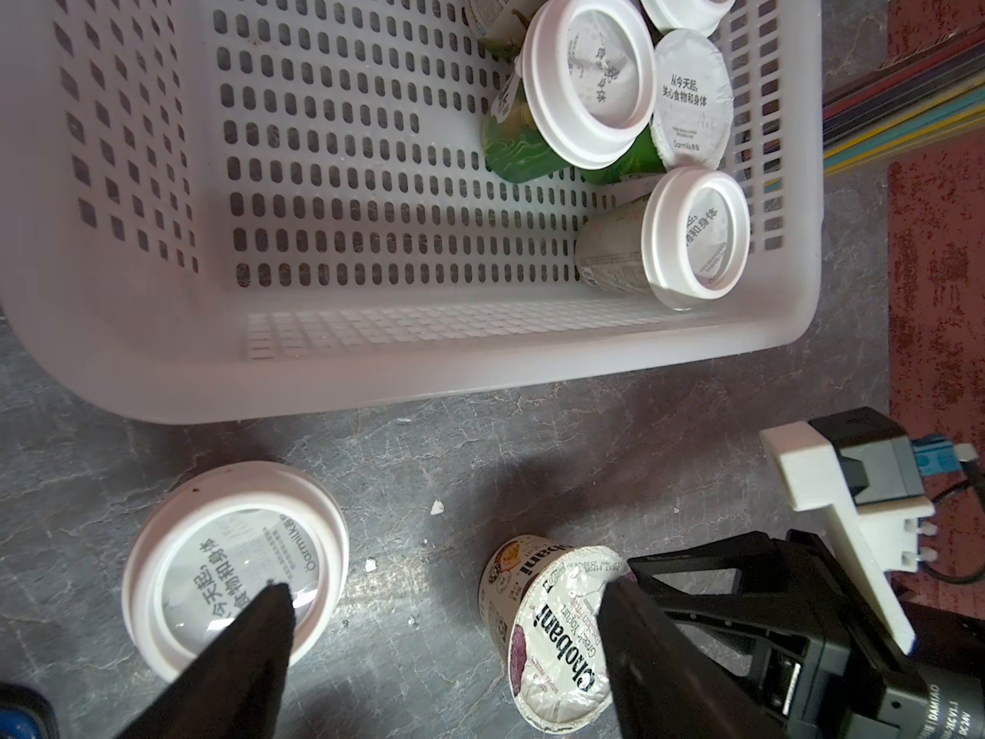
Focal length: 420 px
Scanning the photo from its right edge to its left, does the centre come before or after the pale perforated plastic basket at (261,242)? Before.
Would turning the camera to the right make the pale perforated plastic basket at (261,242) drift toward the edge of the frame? Yes.
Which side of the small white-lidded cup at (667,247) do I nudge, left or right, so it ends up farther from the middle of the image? Left.
